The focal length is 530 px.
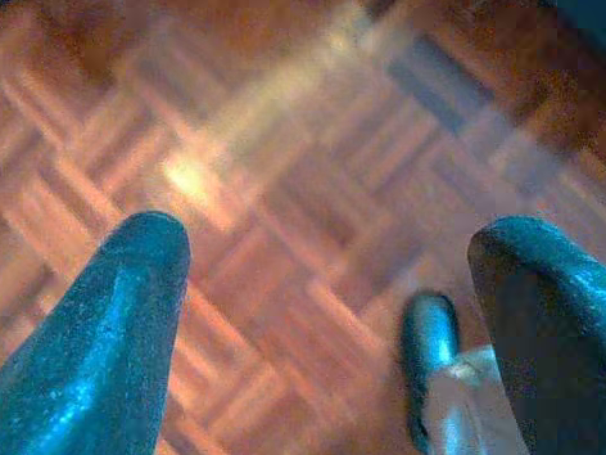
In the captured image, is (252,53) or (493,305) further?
(252,53)

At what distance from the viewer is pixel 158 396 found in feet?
0.27

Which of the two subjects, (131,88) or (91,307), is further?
(131,88)

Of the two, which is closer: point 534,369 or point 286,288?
point 534,369

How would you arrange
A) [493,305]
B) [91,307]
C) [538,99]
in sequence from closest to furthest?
[91,307], [493,305], [538,99]

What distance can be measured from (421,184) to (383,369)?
0.24 meters

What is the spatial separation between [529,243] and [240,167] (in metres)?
0.59

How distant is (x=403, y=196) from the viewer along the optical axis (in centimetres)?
65.4

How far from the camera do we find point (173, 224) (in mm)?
97

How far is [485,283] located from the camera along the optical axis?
0.322 feet

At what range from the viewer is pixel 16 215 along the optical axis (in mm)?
675

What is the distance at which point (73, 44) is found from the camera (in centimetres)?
67.0

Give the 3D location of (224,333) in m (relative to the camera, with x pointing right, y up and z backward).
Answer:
(-0.102, -0.135, -0.664)

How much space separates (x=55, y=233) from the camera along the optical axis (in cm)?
67.2

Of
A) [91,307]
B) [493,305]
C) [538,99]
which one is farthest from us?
[538,99]

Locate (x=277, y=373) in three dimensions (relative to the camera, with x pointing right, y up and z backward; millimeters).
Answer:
(-33, -184, -663)

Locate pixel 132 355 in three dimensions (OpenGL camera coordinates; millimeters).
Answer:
(-21, -16, -65)

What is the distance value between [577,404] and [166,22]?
0.69 metres

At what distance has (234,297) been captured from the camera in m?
0.66

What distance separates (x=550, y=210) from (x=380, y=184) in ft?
0.69

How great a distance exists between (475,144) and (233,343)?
0.40 metres

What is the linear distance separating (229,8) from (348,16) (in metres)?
0.15

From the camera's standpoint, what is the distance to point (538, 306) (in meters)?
0.08
